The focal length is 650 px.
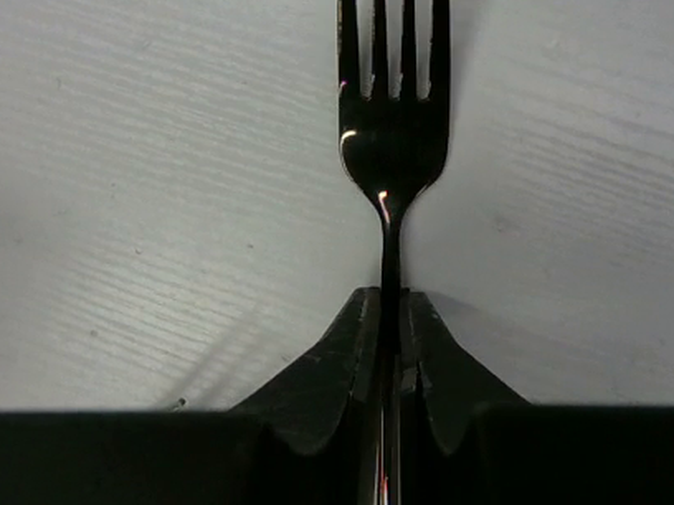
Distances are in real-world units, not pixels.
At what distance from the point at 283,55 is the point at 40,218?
7.0 cm

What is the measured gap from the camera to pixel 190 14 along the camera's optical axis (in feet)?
0.459

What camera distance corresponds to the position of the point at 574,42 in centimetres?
12.9

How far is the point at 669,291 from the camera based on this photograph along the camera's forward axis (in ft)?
0.461

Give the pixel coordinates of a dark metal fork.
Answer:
(392, 134)

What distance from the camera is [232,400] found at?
0.164 m

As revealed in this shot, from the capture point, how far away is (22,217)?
0.159m

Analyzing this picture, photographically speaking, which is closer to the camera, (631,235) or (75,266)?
(631,235)

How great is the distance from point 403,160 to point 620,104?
0.047m

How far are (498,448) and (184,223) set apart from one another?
12.3 cm

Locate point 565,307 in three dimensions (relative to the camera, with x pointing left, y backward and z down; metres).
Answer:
(-0.052, -0.145, 0.013)

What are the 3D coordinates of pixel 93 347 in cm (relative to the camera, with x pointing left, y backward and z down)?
(6.0, -16.6, 2.3)

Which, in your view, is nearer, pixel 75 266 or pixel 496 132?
pixel 496 132

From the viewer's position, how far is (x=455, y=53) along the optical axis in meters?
0.134

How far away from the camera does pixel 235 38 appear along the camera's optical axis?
14.0 cm

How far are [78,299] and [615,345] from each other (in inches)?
5.03

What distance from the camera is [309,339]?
0.157 meters
